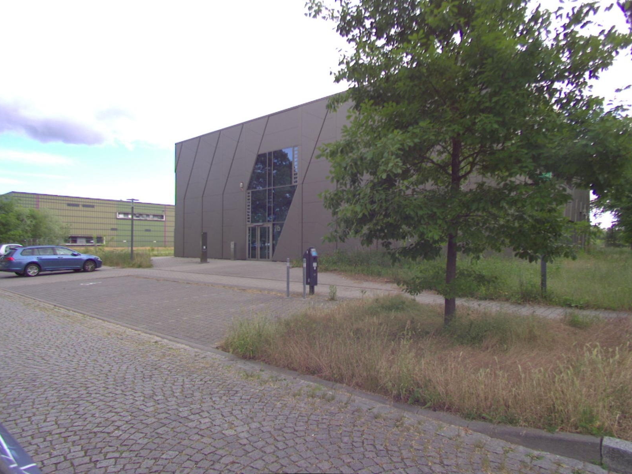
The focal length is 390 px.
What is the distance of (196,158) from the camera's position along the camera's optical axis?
3278 cm

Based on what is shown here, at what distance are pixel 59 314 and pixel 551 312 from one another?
11.2m

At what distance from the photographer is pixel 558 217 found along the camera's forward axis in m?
6.49

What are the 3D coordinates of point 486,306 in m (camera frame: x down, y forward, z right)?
(1.41, 8.35, 3.58)

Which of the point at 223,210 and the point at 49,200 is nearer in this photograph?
the point at 223,210

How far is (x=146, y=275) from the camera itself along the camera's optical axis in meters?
18.7

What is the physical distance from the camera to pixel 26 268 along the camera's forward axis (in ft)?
61.5

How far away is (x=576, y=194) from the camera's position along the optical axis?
4720 mm

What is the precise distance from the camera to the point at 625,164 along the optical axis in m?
4.37

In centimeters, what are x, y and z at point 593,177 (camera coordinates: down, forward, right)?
(-73, 509, 352)

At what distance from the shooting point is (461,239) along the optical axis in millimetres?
5970

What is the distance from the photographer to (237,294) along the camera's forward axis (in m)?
12.3

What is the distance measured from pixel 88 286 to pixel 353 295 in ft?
33.9

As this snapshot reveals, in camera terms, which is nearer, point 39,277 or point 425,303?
point 425,303

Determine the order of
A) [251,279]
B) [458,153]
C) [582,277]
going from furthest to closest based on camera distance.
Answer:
[251,279] > [582,277] > [458,153]

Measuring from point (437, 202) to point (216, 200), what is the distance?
27364 millimetres

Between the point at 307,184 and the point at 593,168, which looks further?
the point at 307,184

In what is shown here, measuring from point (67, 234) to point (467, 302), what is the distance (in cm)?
6992

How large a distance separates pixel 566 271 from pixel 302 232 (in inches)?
605

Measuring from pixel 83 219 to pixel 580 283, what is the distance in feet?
282

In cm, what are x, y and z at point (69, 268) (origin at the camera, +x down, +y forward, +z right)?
(156, 2019, -1279)

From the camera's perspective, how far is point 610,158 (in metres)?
4.61

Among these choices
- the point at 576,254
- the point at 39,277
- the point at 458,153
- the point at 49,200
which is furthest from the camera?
the point at 49,200
